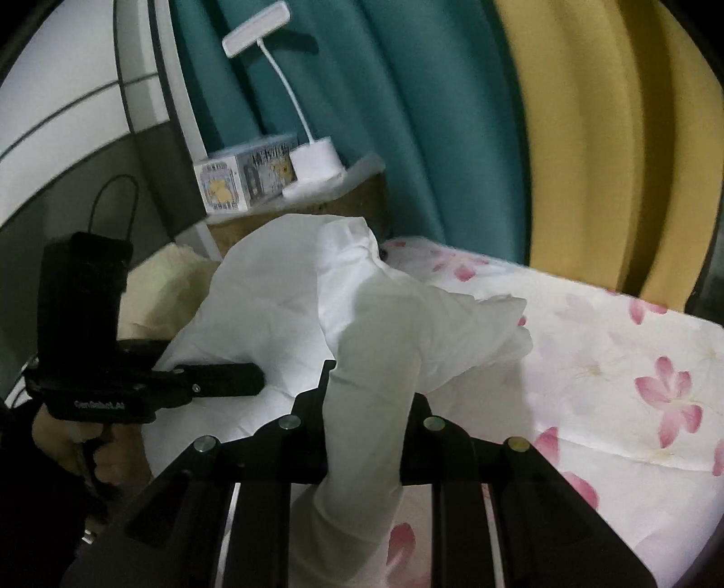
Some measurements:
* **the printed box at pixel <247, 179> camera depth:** 41cm
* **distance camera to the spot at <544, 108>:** 19cm
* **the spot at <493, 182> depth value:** 31cm
